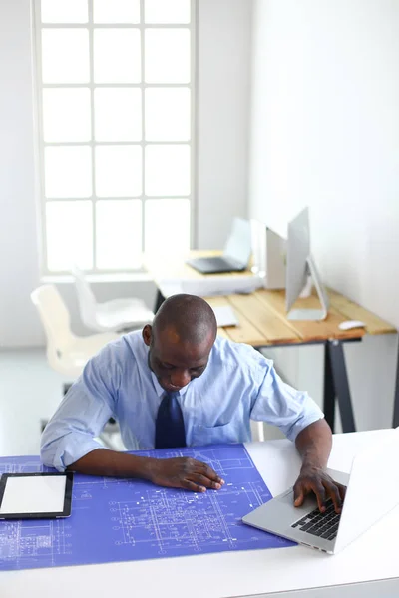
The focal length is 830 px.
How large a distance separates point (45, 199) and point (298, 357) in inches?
83.9

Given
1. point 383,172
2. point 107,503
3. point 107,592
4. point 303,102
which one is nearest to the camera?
point 107,592

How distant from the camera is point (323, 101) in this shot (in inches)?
163

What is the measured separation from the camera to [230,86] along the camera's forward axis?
5.64m

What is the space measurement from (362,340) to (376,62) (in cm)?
122

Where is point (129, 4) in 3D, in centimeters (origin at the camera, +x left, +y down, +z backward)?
(47, -196, -549)

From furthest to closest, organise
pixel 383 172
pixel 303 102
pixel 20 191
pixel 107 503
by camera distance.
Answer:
pixel 20 191, pixel 303 102, pixel 383 172, pixel 107 503

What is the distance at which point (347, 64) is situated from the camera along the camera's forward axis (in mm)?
3799

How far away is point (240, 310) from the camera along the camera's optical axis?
390 centimetres

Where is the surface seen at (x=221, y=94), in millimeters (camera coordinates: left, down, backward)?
(-153, -1400, -5637)

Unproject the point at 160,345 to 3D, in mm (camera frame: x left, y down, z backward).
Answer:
(99, 117, -2078)

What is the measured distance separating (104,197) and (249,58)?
4.52 feet

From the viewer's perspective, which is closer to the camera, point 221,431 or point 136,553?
point 136,553

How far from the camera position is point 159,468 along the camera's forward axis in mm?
2119

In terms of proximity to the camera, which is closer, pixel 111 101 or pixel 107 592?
pixel 107 592

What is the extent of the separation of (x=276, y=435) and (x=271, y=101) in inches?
92.4

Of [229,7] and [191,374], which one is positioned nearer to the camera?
[191,374]

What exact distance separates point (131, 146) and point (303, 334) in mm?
2701

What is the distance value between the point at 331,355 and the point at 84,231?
9.16 ft

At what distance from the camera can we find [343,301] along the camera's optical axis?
393cm

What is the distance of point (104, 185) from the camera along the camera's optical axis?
18.8 feet

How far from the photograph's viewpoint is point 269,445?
7.77ft

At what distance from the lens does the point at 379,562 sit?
1.79 m
